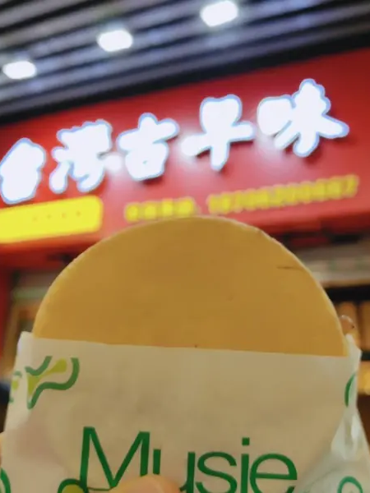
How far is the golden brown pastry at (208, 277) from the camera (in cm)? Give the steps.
Opposite edges: (34, 320), (344, 338)
Actual size ≈ 8.5 cm
Size in the image = √((344 − 34)² + (338 − 320)²) = 311 px
Focal length ≈ 520 px
Distance from the camera = focal length × actual size / size in the image = 520 × 8.5 / 311 = 14.2 cm
